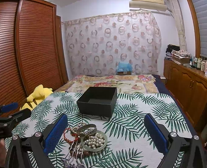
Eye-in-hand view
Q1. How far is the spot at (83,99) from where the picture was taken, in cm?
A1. 39

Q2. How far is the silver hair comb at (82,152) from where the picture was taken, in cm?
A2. 19

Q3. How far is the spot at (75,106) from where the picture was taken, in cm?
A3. 40

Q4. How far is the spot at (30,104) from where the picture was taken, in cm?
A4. 60

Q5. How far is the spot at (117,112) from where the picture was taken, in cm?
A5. 34

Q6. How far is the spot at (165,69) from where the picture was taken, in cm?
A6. 184

